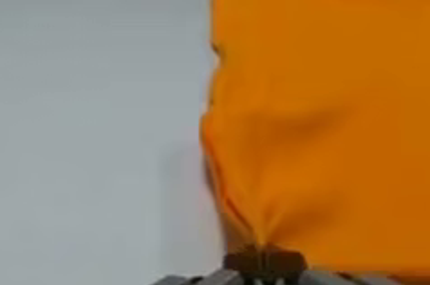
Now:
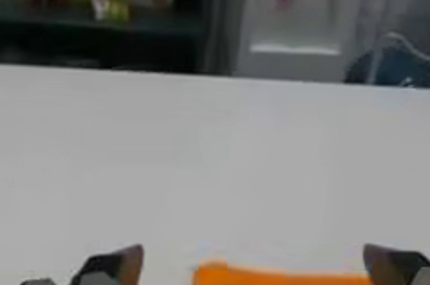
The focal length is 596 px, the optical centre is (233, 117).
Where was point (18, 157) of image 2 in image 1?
[113, 6]
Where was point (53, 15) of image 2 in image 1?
out of view
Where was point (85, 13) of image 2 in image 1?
out of view
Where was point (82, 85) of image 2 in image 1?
out of view
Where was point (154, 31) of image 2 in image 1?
hidden
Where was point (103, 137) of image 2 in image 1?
out of view
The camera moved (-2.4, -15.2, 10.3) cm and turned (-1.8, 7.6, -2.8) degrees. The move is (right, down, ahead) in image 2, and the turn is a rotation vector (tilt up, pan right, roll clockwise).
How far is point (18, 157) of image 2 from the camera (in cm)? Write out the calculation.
Match in image 1: (113, 6)
Lens distortion: small
With the camera's turn undone = (113, 6) rotated by (1.8, -7.6, 2.8) degrees = (33, -26)
Shift in y = -26 − 157 = -183 px
Pixels from centre = -26 − 117 = -143 px
Depth = (focal length × move down − pixels from centre × move ahead) / shift = (596 × (-15.2) − (-143) × 10.3) / (-183) = (-9059.2 − (-1472.9)) / (-183) = -7586.3 / (-183) = 41.5 cm
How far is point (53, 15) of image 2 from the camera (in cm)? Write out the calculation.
Match in image 1: out of view, so can't triangulate
Depth ≈ 149.9 cm
